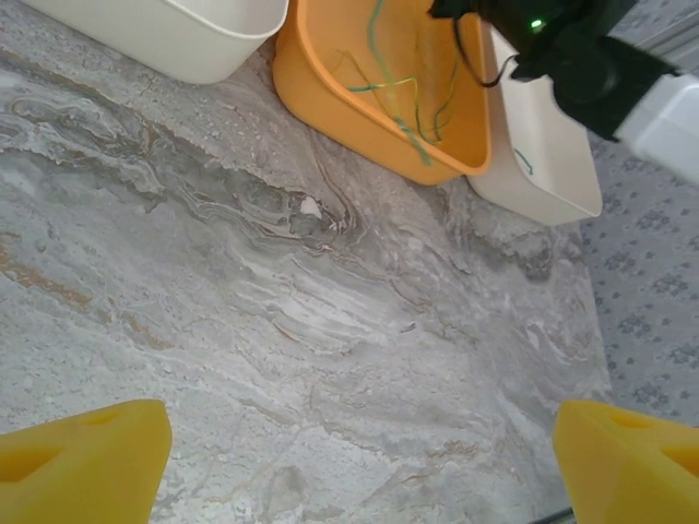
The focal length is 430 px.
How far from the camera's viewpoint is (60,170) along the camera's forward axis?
0.827 ft

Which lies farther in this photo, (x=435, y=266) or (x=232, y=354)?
(x=435, y=266)

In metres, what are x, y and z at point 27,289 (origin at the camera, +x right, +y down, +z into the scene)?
(-0.176, 0.015, 0.228)

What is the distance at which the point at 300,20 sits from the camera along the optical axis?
1.031 ft

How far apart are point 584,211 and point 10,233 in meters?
0.613

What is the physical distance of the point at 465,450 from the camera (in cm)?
42.1

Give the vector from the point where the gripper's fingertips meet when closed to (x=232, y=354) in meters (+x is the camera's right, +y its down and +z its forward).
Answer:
(-0.085, 0.028, 0.200)

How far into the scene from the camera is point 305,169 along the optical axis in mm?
378

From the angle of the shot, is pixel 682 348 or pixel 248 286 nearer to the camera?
pixel 248 286

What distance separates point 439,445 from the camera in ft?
1.309

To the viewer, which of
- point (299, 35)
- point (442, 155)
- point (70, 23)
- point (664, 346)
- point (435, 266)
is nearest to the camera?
point (70, 23)

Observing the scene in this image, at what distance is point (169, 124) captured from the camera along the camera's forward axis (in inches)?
12.00

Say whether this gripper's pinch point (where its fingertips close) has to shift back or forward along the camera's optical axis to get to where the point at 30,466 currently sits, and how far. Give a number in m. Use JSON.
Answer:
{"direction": "back", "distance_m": 0.021}

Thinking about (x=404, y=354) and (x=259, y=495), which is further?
(x=404, y=354)

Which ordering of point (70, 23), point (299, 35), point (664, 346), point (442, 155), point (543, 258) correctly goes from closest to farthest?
point (70, 23) → point (299, 35) → point (442, 155) → point (543, 258) → point (664, 346)

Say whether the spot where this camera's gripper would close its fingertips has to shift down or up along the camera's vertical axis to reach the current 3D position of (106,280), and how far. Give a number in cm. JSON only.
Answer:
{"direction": "up", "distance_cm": 2.5}

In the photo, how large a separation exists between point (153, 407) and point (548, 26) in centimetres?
36.2

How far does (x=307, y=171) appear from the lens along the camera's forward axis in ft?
1.243

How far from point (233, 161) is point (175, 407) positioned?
0.599ft

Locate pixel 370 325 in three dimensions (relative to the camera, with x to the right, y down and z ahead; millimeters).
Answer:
(14, 56, 381)

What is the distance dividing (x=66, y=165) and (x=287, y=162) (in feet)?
0.537

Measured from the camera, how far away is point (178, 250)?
0.939ft

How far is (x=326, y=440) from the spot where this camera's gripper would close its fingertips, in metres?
0.251

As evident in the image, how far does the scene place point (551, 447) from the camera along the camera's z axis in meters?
0.522

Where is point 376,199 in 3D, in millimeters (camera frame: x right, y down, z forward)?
(21, -63, 428)

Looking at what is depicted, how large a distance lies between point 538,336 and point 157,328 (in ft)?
1.580

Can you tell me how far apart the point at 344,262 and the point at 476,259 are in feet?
0.688
